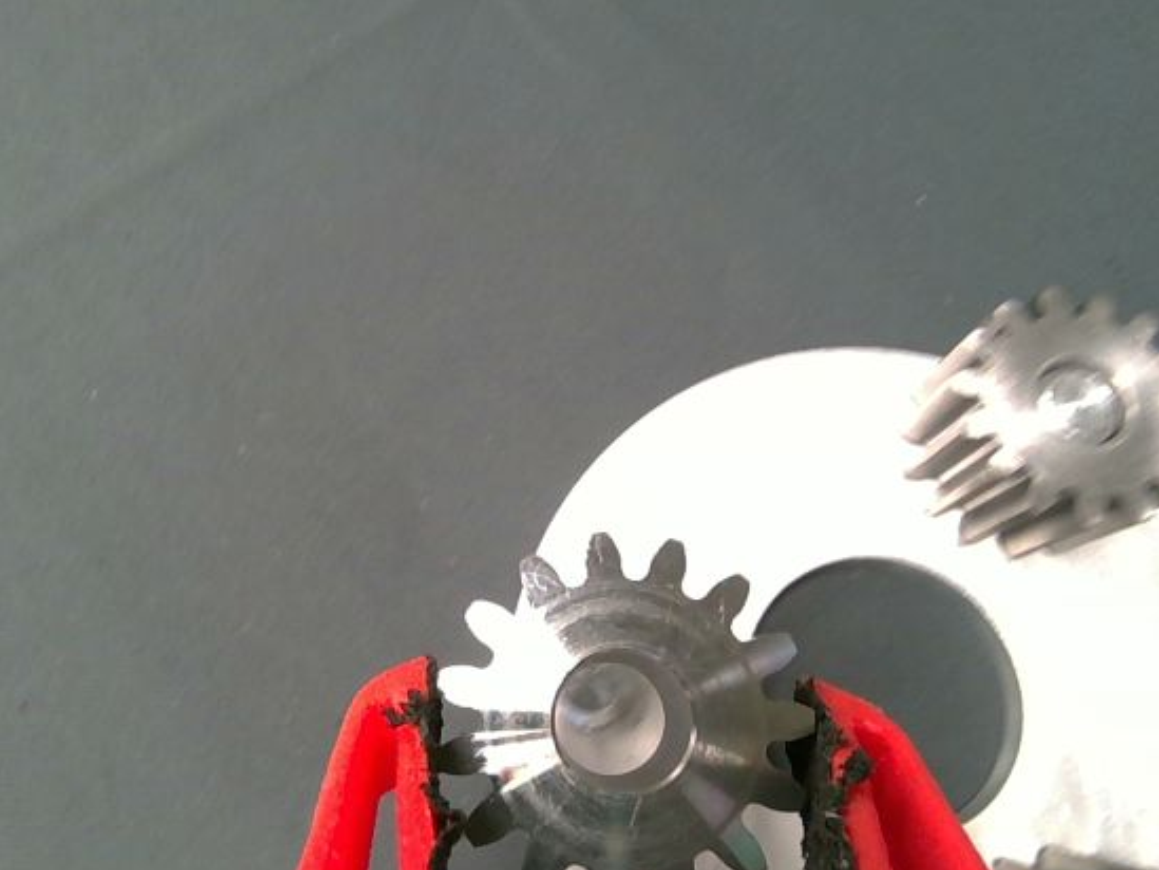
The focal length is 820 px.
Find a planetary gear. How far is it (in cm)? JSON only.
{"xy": [632, 725], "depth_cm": 8.4}
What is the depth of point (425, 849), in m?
0.078
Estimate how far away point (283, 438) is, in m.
0.171
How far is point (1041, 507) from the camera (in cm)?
12.6
